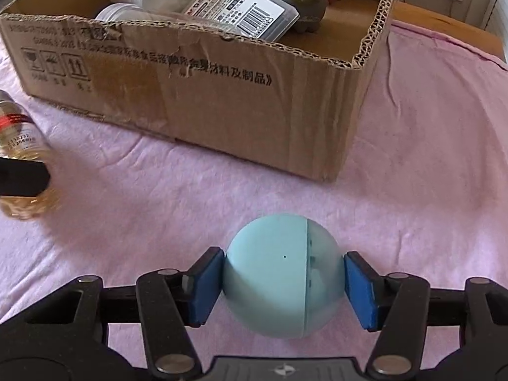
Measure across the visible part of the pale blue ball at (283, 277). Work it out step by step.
Real span ≈ 4.5 cm
Endpoints: (283, 214), (283, 338)
Span in the image = 338 - 214 = 124 px
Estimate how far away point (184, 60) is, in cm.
15.9
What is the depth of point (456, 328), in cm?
14.4
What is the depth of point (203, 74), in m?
0.161
